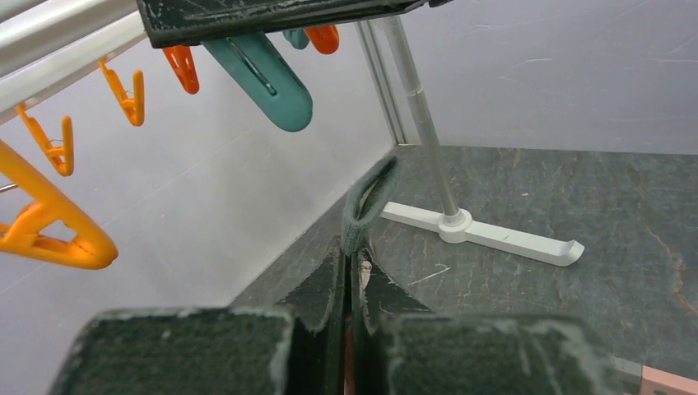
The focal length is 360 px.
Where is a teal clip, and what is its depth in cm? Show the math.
Position in the image: (245, 53)
Edge pixels: (245, 91), (282, 58)
Apparent span = sqrt((282 - 245)^2 + (91 - 58)^2) = 50 px
Real span: about 1.6 cm
Distance = focal length * real span / apparent span = 360 * 1.6 / 50 = 11.5 cm
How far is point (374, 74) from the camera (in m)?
0.884
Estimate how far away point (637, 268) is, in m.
0.435
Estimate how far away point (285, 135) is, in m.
0.734
